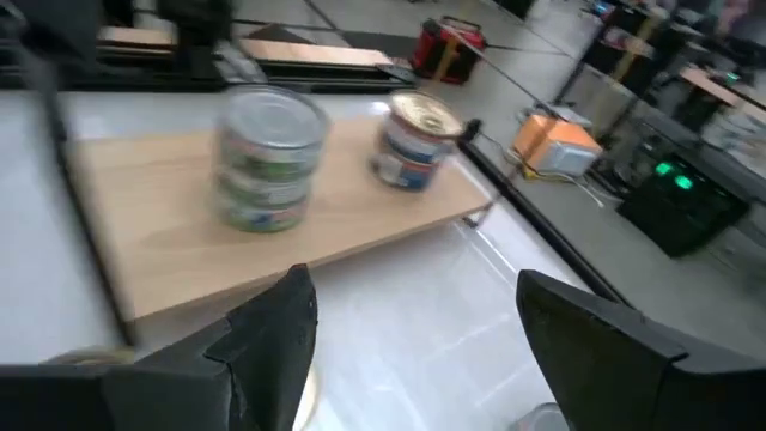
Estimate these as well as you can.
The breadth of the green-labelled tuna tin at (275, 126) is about 7.2 cm.
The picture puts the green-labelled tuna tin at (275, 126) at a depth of 28.3 cm.
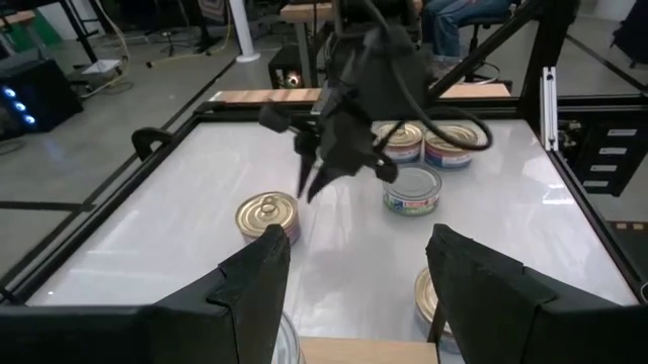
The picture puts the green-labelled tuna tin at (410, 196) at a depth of 46.6 cm.
